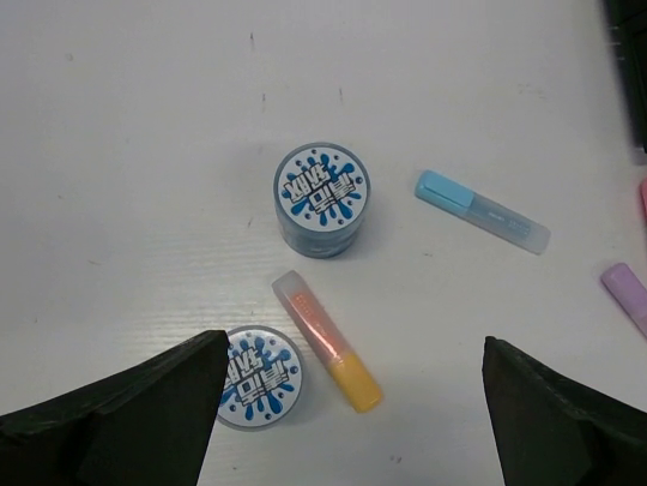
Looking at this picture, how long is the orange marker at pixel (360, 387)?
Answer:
11.7 centimeters
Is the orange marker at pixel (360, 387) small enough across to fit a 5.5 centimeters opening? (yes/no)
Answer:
yes
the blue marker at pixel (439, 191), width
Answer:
2.4 centimeters
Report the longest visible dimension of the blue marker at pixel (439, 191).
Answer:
12.0 centimeters
